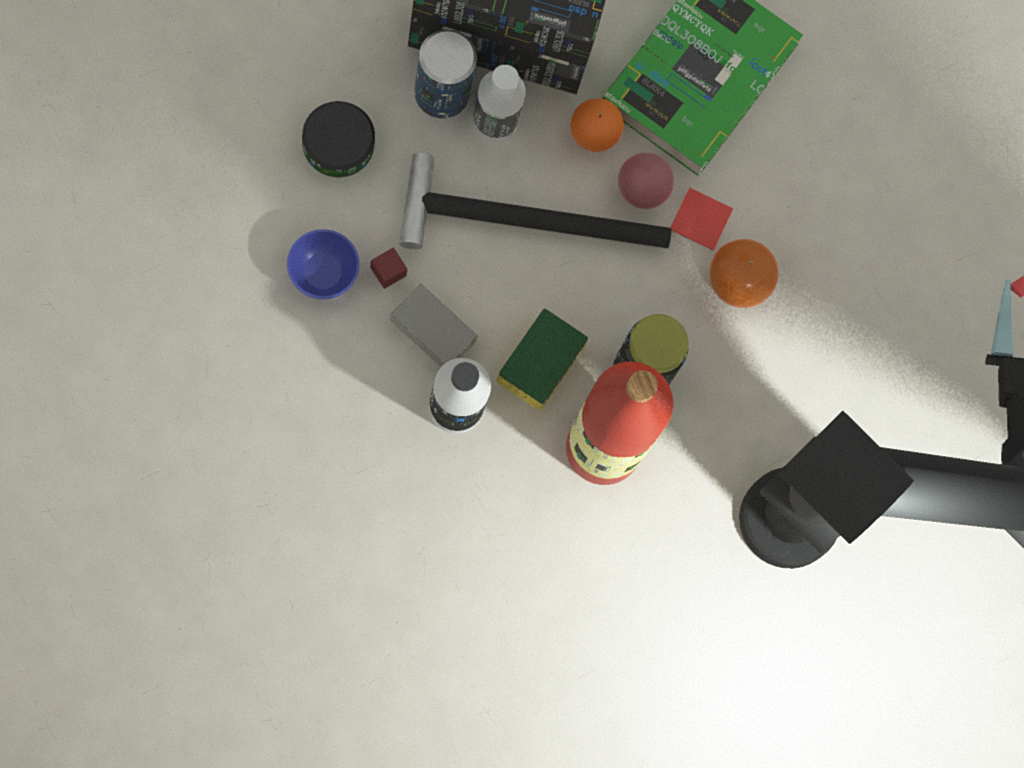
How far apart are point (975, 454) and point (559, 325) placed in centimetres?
51.3

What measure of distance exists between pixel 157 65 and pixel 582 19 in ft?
1.685

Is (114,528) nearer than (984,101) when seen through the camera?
Yes

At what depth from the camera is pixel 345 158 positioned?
2.649m

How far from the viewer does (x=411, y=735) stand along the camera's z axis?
253.4 cm

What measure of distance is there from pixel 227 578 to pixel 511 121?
62.0cm

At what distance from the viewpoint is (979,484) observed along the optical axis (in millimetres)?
2258

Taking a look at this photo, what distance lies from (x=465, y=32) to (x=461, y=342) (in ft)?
1.181

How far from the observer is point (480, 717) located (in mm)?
2546

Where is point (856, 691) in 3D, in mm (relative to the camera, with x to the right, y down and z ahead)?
(392, 350, 2592)

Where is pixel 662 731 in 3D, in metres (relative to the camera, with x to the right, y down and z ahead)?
(0.169, 0.390, 2.561)

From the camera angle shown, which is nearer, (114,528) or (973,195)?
(114,528)

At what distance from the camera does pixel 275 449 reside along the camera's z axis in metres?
2.596

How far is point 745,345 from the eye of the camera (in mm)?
2677

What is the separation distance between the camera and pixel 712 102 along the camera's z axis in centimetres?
271.2

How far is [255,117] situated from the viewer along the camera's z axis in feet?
8.817
